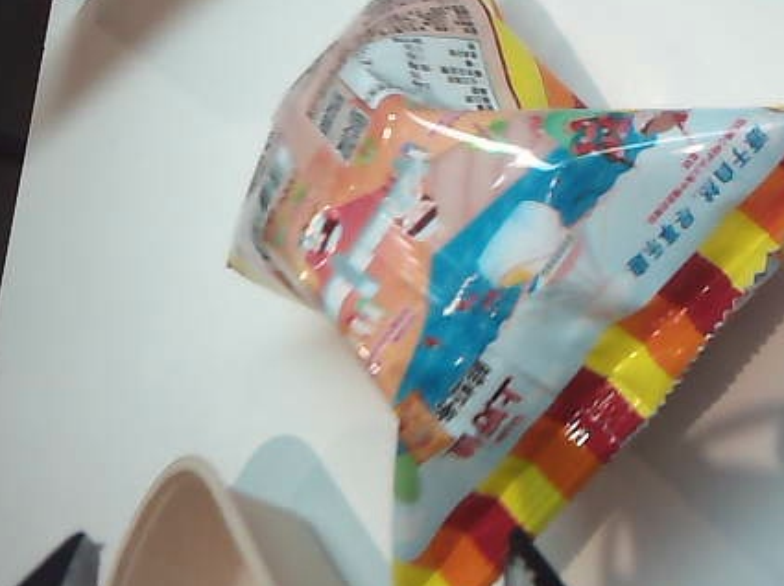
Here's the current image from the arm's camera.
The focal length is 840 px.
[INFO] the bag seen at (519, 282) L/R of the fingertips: right
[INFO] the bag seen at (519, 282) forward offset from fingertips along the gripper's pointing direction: 7 centimetres
